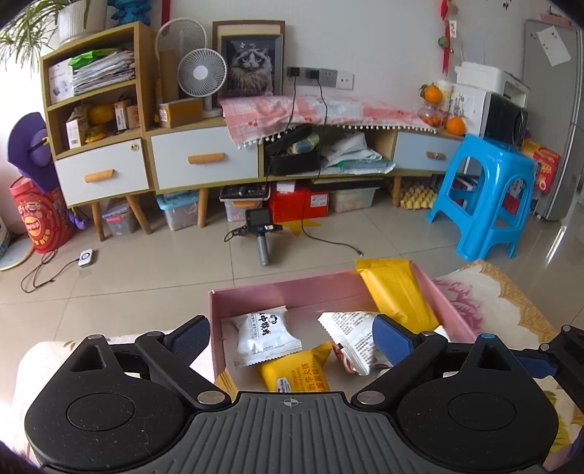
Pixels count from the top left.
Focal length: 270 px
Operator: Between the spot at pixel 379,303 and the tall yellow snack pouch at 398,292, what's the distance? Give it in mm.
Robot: My estimate is 25 mm.
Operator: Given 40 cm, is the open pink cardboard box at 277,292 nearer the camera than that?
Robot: yep
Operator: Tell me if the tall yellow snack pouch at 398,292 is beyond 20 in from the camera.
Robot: nope
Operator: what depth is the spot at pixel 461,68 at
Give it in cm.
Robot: It's about 98.4 cm away.
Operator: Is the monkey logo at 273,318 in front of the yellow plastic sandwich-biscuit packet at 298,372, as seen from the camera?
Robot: nope
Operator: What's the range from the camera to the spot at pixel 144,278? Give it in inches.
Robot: Maybe 31.5 in.
